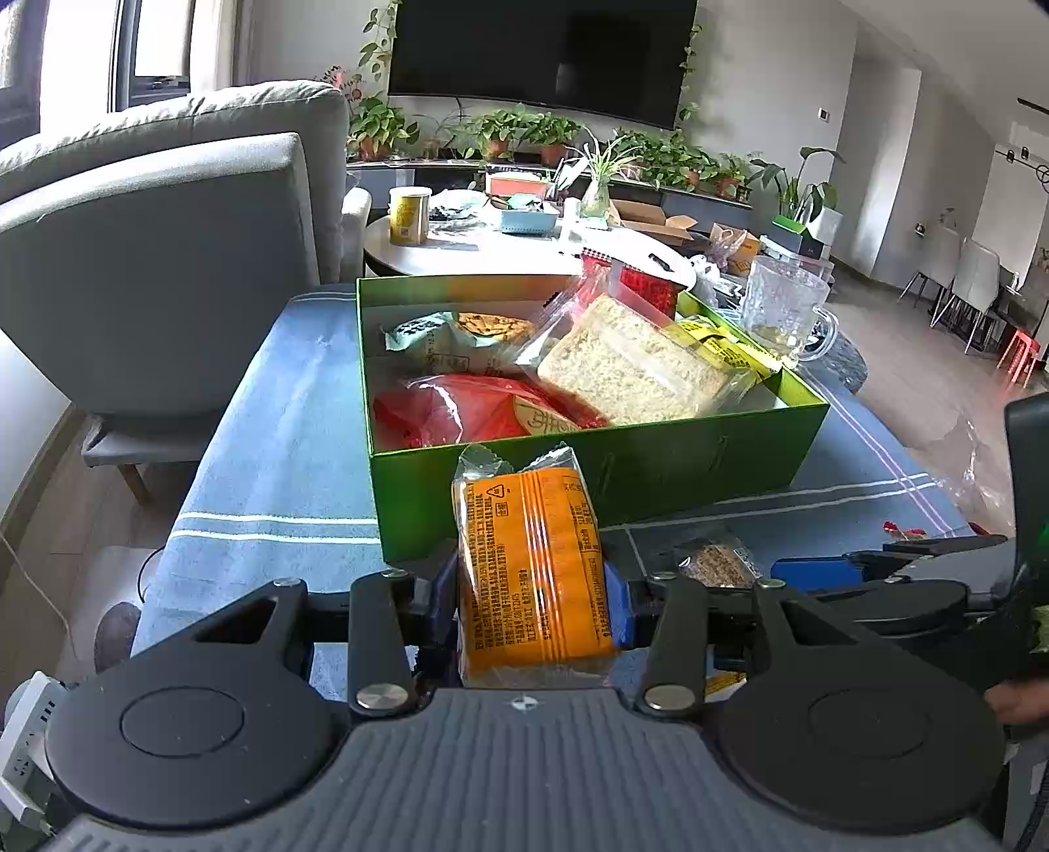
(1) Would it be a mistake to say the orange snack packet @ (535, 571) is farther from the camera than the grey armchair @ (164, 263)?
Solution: yes
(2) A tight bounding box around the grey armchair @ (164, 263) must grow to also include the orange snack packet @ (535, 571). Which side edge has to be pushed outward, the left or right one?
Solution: right
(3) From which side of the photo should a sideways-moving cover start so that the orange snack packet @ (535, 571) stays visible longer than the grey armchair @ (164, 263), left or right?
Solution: left
